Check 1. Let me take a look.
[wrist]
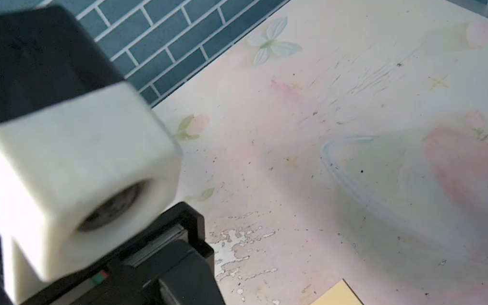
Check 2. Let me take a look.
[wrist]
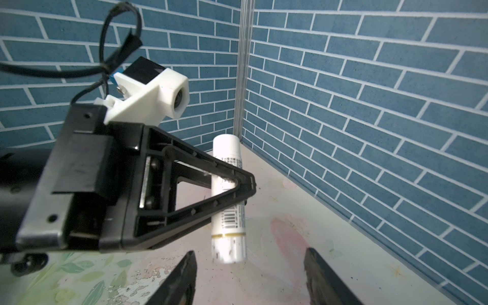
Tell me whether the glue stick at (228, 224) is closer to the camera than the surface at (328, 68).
Yes.

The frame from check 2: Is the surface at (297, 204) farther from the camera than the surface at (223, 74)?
No.

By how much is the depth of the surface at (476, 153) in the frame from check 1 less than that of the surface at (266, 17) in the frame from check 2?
0.174 m.

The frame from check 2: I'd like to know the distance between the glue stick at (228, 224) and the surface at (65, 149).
Around 0.091 m.

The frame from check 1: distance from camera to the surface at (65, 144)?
Around 0.061 m.

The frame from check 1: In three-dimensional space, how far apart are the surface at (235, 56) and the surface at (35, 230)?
Around 0.608 m.

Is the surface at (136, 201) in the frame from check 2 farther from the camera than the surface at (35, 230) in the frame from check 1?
Yes.

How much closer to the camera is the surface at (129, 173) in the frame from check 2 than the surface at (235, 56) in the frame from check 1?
0.548 m.

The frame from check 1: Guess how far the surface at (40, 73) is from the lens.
Around 0.065 m.

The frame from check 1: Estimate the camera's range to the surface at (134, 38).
Around 0.622 m.

